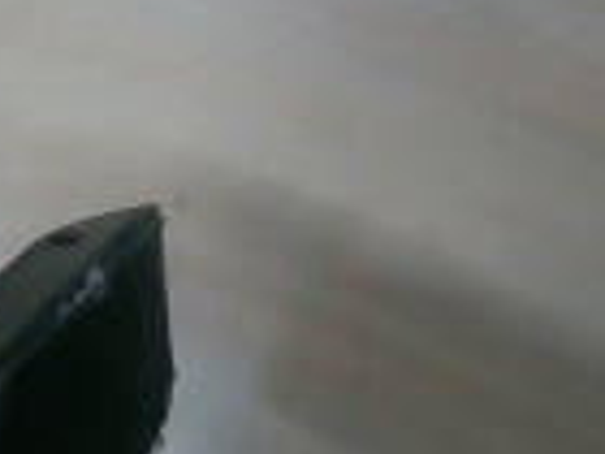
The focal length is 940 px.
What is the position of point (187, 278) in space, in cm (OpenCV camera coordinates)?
(-1.4, 0.7, 12.4)

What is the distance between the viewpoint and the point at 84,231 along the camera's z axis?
0.094 meters

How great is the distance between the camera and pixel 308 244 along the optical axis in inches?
4.77

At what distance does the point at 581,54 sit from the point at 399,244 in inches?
1.33

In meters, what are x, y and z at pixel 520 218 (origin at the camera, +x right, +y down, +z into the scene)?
(0.028, -0.001, 0.116)

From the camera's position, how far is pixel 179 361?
122 millimetres

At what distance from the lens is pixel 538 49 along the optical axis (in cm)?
11.8

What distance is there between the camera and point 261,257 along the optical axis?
122 millimetres

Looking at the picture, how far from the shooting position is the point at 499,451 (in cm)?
11.3

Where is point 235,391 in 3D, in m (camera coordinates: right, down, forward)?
(-0.008, 0.021, 0.121)

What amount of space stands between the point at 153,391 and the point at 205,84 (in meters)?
0.042

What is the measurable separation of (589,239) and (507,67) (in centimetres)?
2.5

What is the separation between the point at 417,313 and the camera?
0.117 m

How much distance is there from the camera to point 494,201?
0.117 meters

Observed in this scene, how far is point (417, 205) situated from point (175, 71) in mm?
37

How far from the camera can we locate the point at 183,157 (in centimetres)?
12.6

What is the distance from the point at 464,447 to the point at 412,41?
0.052 metres
